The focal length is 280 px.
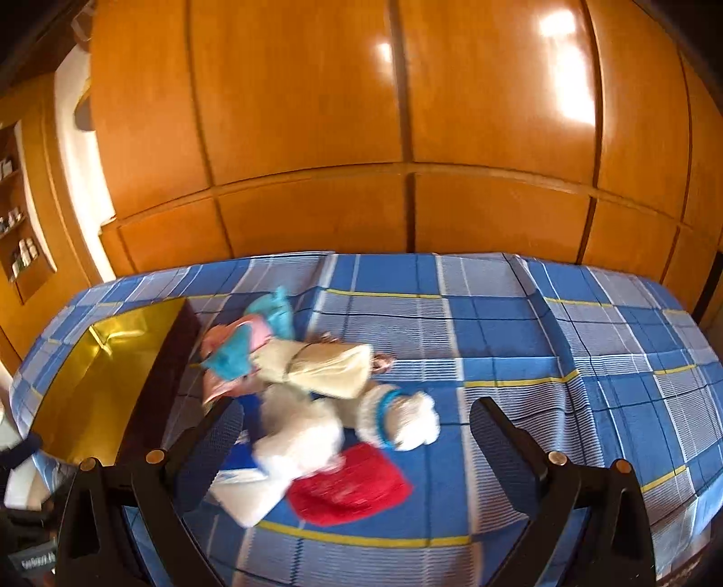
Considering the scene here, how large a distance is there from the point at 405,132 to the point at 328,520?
0.50m

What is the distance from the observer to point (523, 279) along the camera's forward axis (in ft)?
1.27

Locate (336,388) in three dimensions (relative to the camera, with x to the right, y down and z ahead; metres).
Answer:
(-0.016, 0.060, 0.221)

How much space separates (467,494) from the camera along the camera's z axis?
175 millimetres

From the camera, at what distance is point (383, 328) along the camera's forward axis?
13.33 inches

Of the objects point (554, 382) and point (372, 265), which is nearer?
point (554, 382)

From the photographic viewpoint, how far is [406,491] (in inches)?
6.60

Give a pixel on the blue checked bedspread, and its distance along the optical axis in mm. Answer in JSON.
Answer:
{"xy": [497, 325], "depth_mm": 327}

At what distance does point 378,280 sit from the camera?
16.38 inches

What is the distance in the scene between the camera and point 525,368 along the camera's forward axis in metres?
0.27

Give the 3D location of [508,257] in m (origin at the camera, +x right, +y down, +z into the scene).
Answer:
(0.277, -0.107, 0.447)

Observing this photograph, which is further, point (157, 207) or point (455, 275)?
point (157, 207)

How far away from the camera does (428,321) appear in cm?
34.3

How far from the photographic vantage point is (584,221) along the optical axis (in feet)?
1.29

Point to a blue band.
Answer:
[380, 414]

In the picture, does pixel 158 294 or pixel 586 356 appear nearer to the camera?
pixel 586 356

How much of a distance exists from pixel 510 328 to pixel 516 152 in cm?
30.6

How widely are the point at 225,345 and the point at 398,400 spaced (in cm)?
14.4
